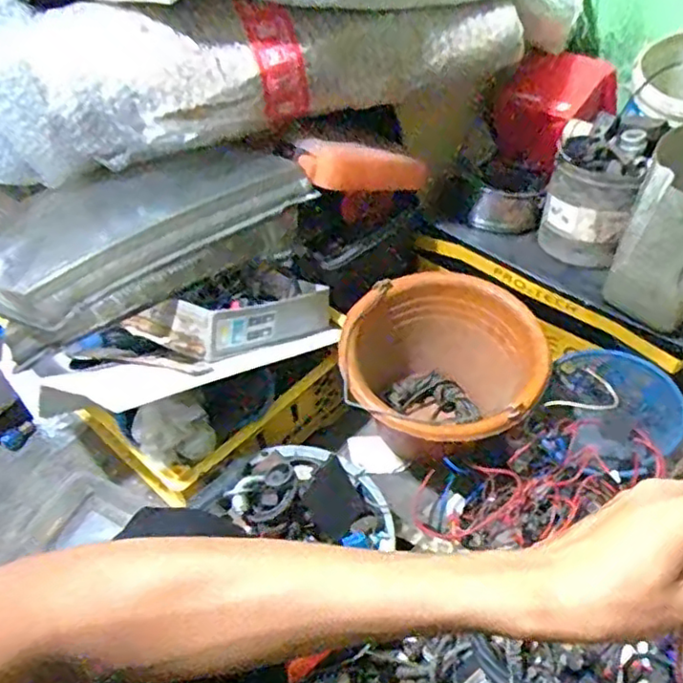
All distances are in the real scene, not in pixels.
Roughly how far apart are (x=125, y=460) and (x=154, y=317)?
0.228 m

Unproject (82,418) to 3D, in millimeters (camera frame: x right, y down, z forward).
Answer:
(-359, 110, 906)

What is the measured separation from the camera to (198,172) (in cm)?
75.9

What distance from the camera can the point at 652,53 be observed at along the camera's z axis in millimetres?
874

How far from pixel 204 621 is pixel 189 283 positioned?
1.654 feet

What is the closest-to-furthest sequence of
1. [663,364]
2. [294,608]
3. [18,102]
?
1. [294,608]
2. [18,102]
3. [663,364]

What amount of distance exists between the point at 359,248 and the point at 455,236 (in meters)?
0.166

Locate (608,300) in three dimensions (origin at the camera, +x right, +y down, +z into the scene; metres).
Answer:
(0.336, -0.049, 0.817)

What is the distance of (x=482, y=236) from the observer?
976 millimetres

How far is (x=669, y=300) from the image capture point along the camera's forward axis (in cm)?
75.4

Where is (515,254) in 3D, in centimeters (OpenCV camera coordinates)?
(26.7, -13.0, 100.9)

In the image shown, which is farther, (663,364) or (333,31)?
(663,364)

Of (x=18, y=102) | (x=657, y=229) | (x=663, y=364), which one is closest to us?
(x=18, y=102)

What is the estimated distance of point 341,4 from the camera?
29.12 inches

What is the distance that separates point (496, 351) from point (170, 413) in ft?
1.437

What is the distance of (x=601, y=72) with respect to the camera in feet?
3.074

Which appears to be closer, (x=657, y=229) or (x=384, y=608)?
(x=384, y=608)

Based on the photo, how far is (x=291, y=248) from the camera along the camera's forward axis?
80.0 cm

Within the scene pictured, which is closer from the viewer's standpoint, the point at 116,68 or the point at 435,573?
the point at 435,573

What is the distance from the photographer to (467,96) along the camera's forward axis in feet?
2.642

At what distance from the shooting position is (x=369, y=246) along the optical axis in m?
0.873

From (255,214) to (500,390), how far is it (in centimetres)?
39.4

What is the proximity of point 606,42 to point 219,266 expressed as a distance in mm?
677
